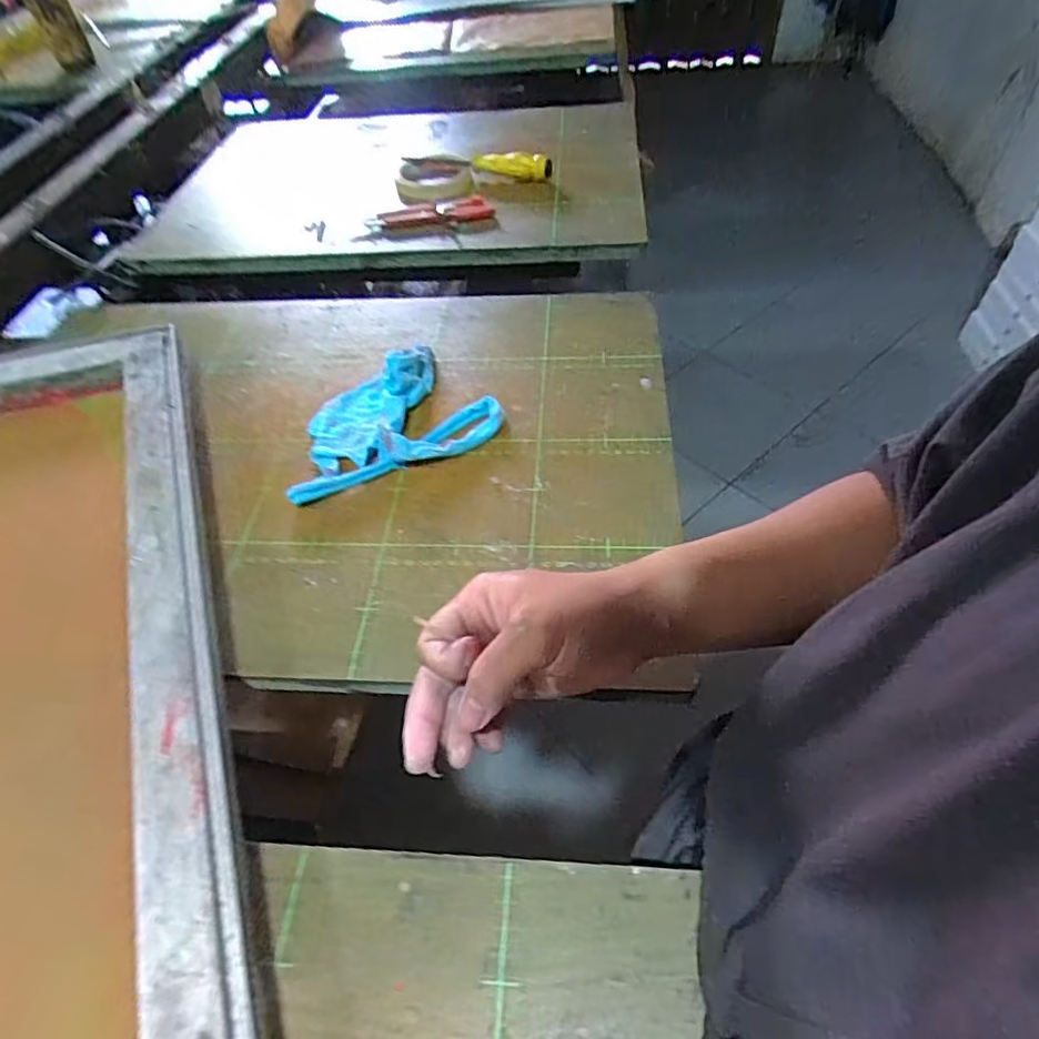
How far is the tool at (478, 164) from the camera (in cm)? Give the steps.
Edge pixels: (403, 164), (553, 167)
Physical size across the view ≈ 18.7 cm
Size in the image = √((553 - 403)² + (167 - 164)²) = 150 px
Focal length ≈ 620 px
Distance = focal length × physical size / size in the image = 620 × 18.7 / 150 = 77.3 cm
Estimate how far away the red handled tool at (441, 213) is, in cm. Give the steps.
Edge pixels: (373, 222), (493, 206)
Physical size across the view ≈ 13.8 cm
Size in the image = √((493 - 373)² + (222 - 206)²) = 121 px
Distance = focal length × physical size / size in the image = 620 × 13.8 / 121 = 70.7 cm
